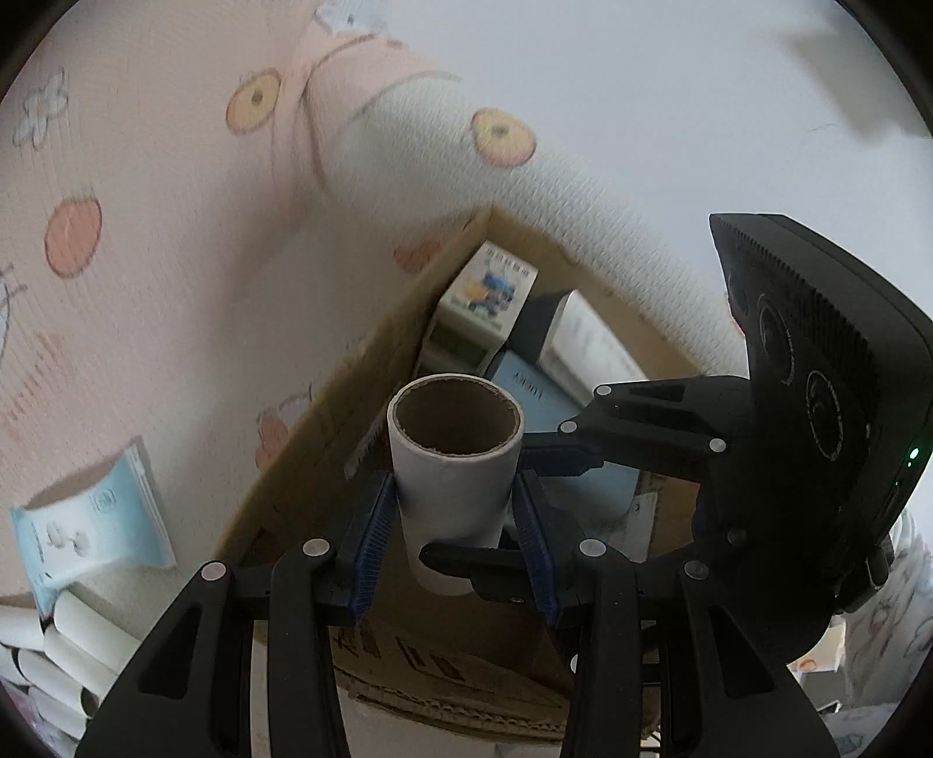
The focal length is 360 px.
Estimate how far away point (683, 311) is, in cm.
25.5
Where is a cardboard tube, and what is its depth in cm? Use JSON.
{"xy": [454, 466], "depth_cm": 10.1}
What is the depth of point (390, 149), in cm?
25.6
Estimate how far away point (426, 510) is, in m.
0.114
